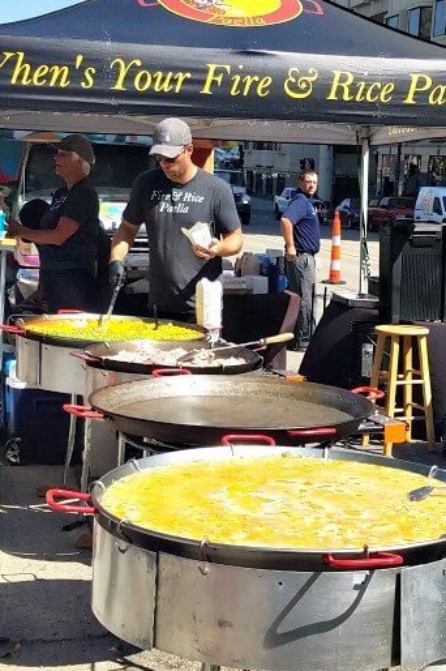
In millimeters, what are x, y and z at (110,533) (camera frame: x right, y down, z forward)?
(-295, 518, 2604)

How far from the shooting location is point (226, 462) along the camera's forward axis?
11.0 ft

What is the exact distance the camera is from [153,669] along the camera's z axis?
13.5 feet

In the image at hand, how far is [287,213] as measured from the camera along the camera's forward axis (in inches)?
431

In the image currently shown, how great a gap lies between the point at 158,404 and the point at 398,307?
181 inches

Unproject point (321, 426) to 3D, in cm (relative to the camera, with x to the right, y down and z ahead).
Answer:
(36, 33, 353)

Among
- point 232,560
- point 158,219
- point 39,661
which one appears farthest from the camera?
point 158,219

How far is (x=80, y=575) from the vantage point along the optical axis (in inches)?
198

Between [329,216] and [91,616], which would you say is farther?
[329,216]

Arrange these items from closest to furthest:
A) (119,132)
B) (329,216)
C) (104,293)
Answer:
(104,293) < (119,132) < (329,216)

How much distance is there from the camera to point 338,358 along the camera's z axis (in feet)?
27.8

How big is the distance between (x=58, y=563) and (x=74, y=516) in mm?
605

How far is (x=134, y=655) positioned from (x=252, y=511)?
1642mm

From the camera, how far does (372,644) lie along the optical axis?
93.9 inches

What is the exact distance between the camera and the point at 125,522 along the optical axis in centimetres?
252

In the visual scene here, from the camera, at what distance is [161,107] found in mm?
6667

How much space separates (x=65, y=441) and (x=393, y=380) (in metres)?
2.52

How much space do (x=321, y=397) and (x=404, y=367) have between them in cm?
388

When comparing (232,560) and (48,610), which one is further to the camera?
(48,610)

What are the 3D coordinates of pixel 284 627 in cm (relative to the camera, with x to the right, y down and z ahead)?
(15, 69, 234)

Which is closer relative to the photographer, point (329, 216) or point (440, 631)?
point (440, 631)

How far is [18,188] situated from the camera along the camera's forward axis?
12223mm

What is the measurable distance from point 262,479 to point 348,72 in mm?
4466
